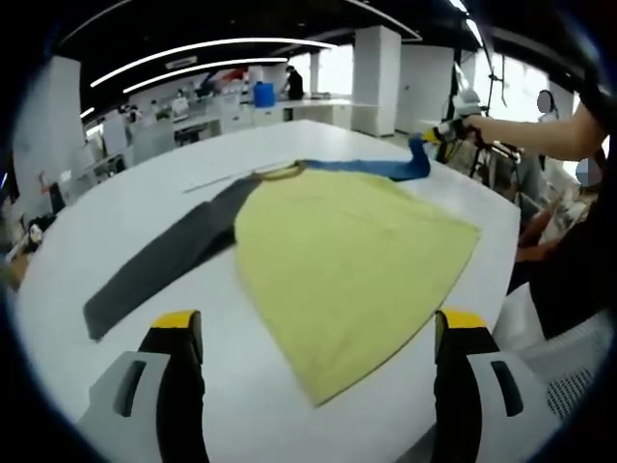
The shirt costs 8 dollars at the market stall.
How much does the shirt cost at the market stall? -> The shirt costs 8 dollars.
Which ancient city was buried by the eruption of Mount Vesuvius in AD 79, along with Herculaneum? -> Pompeii
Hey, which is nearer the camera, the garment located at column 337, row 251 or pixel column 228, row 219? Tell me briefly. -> The garment located at column 337, row 251.
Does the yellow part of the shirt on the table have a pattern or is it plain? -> The yellow part is plain, with no visible pattern.
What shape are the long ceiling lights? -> Long, thin strips
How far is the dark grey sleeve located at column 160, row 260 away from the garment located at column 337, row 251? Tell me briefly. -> Around 26.3 centimeters.
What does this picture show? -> A long-sleeved shirt with a yellow body, one dark grey sleeve and one blue sleeve lies on a white table in a large workspace, with gripper fingers in the foreground.
